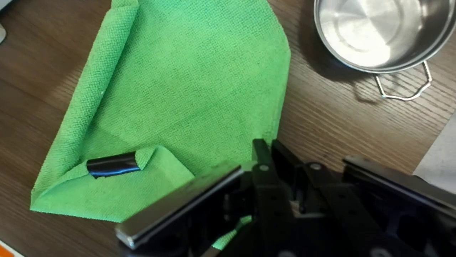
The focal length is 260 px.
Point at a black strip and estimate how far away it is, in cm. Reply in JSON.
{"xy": [113, 164], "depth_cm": 23.1}
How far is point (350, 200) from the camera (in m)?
0.10
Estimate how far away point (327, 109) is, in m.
0.23
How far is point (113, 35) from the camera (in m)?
0.22
